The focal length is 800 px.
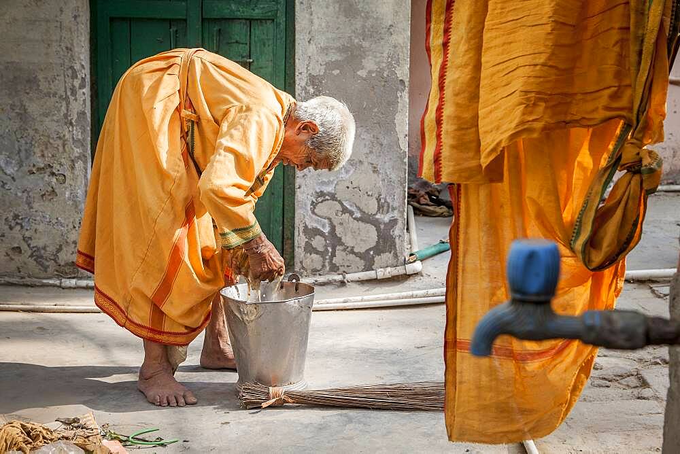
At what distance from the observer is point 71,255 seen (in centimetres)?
581

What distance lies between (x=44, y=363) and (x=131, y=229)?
1162 millimetres

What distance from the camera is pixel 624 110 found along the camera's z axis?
6.18 ft

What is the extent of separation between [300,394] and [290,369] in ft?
0.60

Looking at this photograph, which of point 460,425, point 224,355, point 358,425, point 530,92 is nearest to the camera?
point 530,92

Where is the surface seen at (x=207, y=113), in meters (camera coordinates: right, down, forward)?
(-0.58, -0.50, 3.46)

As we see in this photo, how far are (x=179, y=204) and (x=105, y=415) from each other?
3.21ft

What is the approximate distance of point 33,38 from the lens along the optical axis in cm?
562

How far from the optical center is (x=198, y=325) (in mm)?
3711

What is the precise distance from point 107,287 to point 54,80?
2.53 m

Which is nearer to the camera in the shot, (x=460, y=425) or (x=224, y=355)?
(x=460, y=425)

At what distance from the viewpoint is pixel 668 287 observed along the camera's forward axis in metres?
5.35

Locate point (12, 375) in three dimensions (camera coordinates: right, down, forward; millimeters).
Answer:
(-1646, 747, 3998)

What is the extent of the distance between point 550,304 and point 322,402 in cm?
257

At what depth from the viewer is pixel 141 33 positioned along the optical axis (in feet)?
19.0

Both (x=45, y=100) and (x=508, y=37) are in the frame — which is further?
(x=45, y=100)

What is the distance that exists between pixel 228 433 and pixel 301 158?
1263mm

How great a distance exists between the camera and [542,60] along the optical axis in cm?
187

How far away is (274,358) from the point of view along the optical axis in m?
3.67

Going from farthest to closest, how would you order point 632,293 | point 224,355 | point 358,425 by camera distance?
point 632,293, point 224,355, point 358,425

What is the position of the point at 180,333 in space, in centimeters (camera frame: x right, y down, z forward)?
(-73, 49, 366)

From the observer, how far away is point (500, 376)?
221cm

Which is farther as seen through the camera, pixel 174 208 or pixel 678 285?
pixel 174 208
